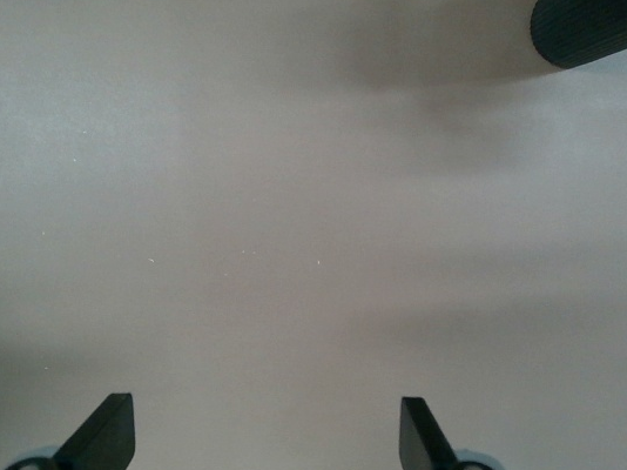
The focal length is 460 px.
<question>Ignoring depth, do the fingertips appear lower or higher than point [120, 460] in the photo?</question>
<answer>The fingertips are higher in the photo.</answer>
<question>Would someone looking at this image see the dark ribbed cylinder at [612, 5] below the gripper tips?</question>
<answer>No.</answer>
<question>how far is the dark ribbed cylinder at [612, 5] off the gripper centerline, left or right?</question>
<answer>I'd say 279mm to the right.</answer>
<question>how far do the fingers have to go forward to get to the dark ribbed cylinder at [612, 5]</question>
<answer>Estimated 247mm.</answer>
